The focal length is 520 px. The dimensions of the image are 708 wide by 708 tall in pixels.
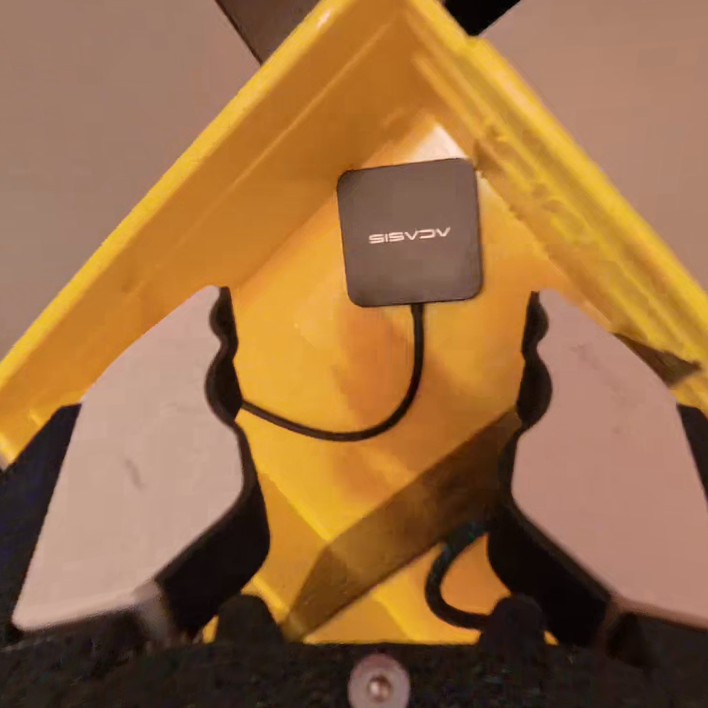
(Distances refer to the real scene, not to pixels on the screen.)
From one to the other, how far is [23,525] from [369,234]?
0.591 feet

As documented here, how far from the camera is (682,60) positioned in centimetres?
19.7

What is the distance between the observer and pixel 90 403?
91 millimetres

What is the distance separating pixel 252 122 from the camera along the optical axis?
5.85 inches

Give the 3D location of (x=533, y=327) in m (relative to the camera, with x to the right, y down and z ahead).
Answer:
(0.037, -0.006, 0.105)

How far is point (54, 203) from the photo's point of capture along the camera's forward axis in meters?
0.280

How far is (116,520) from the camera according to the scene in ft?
0.235

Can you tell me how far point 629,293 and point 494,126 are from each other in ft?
0.224

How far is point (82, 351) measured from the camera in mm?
201

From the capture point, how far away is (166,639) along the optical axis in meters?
0.066

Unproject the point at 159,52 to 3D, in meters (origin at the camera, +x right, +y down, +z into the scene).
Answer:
(-0.092, -0.145, 0.248)

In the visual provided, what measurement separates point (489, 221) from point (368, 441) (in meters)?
0.121

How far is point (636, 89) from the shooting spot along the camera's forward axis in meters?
0.203

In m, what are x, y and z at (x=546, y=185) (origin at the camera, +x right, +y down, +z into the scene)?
(0.059, -0.052, 0.154)

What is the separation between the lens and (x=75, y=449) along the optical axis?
0.083 meters
